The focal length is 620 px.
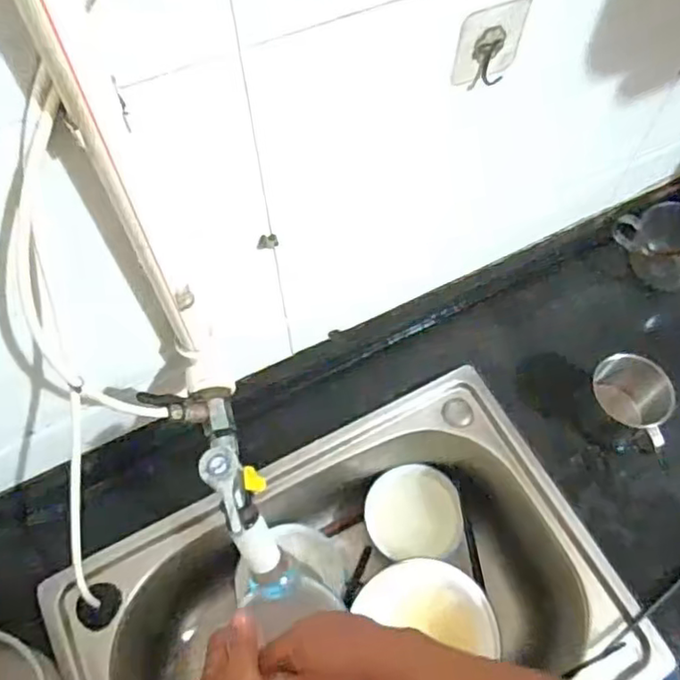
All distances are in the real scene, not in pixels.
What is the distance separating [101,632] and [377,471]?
33.3 centimetres

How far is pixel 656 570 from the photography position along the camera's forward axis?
60.7 cm

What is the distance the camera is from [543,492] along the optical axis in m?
0.649

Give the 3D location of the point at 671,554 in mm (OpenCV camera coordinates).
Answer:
(337, 218, 613)

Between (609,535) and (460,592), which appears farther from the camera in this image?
(460,592)

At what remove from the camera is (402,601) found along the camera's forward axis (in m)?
0.716

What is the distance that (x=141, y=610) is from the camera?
615 millimetres

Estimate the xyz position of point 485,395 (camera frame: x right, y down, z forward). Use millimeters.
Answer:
(166, 64, 698)

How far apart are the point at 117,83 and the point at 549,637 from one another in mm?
677

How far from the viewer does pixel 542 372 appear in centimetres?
72.0

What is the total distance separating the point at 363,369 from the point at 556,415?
0.228 m

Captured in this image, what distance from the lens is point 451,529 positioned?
75.4 centimetres

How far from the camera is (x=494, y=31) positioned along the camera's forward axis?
420mm

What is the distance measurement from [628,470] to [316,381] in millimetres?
357

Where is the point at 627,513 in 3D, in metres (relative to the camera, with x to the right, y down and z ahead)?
(0.303, 0.183, 0.638)

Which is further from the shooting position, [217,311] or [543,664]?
[543,664]

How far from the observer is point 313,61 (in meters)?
0.400

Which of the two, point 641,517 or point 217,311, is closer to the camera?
point 217,311

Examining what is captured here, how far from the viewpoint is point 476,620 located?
27.14 inches

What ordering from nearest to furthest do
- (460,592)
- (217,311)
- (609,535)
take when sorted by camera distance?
(217,311) → (609,535) → (460,592)

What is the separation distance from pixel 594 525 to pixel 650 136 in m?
0.429

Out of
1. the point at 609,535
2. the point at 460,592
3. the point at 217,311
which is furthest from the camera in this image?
the point at 460,592

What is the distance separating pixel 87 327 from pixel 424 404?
0.362m
